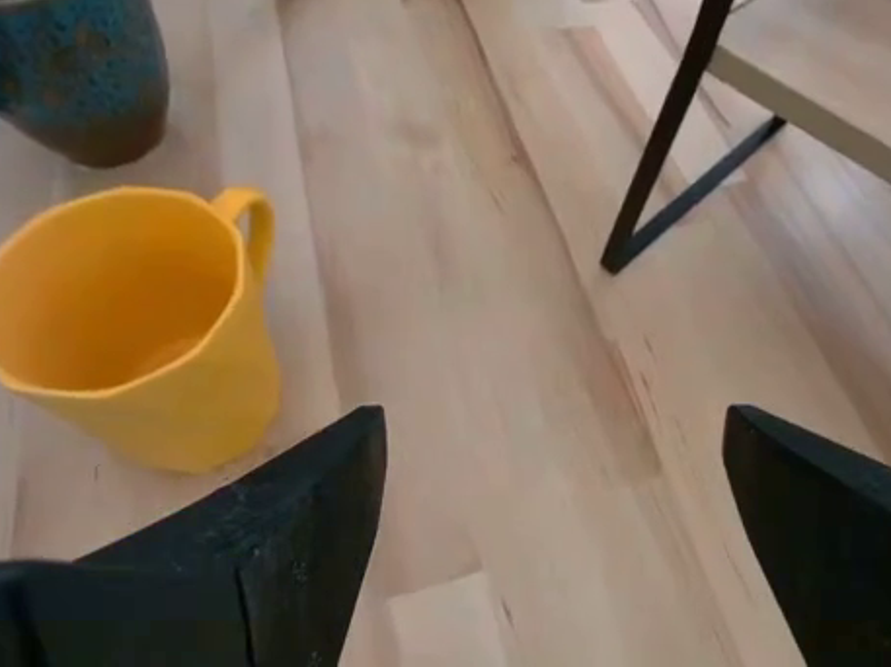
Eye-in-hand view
Operator: From the camera's perspective, if the gripper moves sideways to knock the handle at column 238, row 197 aside, is the gripper side farthest from the handle at column 238, row 197 its left or right?
Robot: Right.
Operator: From the camera's view, which of right or left makes the statement 'the handle at column 238, row 197 lies to the ___ of the dark speckled teal mug at column 43, row 30' true?
Robot: Right.
Operator: Reading the photo as a north-up map, which of the dark speckled teal mug at column 43, row 30 or the handle at column 238, row 197 would you reach first when walking in from its northern edge?
Robot: The dark speckled teal mug.
